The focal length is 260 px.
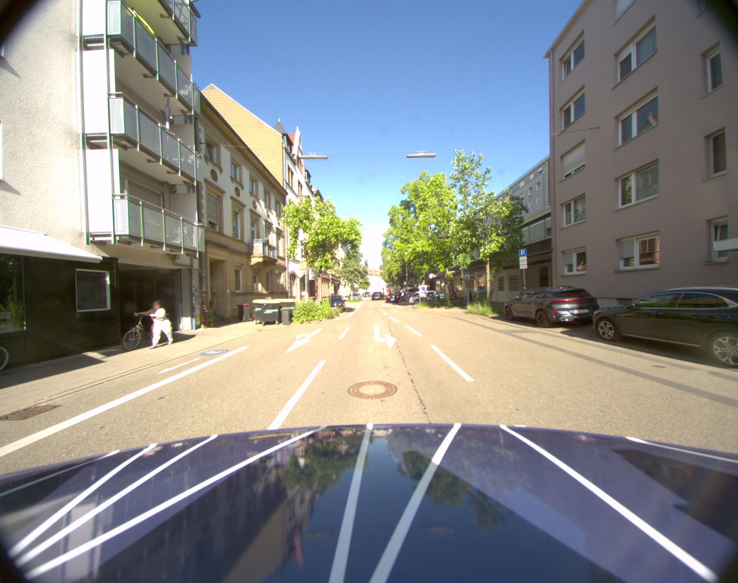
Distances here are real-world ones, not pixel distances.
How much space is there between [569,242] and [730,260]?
6864mm

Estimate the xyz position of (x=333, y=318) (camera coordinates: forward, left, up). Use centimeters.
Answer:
(1702, 240, -160)

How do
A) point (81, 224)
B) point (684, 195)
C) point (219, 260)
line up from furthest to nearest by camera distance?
point (219, 260), point (684, 195), point (81, 224)

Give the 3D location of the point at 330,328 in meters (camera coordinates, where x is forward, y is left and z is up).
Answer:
(12.73, 1.94, -1.67)

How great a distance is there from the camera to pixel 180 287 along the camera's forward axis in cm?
1144

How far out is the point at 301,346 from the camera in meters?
8.46

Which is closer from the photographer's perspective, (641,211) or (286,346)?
(286,346)

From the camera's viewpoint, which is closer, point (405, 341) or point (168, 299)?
point (405, 341)

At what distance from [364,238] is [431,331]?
7.50 meters

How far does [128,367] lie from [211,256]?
25.3ft

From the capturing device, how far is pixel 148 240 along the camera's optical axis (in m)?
7.96

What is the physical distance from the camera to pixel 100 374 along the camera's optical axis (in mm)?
6055

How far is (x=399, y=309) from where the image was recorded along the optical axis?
24.3 m

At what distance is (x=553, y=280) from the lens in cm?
1575

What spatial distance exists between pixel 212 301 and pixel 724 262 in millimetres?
20856

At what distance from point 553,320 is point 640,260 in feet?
17.2

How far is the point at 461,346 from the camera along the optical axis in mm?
7726

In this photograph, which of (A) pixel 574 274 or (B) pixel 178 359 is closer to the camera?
(B) pixel 178 359

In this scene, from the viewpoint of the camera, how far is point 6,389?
199 inches

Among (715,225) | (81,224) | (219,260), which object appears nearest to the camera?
(81,224)

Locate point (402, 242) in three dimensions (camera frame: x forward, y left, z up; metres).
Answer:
(39.83, -4.88, 7.92)

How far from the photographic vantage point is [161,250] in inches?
331

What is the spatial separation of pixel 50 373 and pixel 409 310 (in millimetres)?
19747
